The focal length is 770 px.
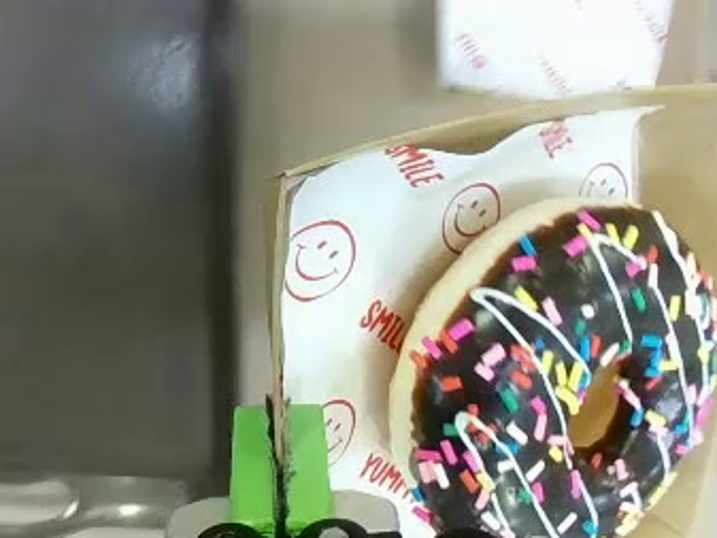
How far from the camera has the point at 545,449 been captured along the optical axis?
16.9 cm

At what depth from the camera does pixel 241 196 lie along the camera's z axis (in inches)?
14.66

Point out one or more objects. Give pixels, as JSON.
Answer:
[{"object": "box", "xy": [486, 128]}]

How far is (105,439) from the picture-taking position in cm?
41.0

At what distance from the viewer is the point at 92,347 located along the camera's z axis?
391 mm

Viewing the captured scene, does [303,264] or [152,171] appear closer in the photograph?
[303,264]

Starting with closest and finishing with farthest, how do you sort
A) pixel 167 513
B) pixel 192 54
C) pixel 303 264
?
pixel 303 264 → pixel 192 54 → pixel 167 513

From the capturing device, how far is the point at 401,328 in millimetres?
156

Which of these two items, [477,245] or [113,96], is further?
[113,96]

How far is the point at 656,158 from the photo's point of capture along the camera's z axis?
176 millimetres

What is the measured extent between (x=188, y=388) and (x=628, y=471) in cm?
27.5

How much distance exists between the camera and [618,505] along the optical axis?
0.592 feet

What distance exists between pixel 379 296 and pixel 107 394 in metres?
0.294

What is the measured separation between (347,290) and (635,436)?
3.31 inches

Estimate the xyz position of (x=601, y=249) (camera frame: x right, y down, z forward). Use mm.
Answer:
(53, -4, 162)

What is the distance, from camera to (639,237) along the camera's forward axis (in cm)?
16.5

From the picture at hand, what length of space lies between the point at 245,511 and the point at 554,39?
0.311 metres

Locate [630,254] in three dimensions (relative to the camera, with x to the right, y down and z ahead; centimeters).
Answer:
(6.1, -0.3, 16.5)
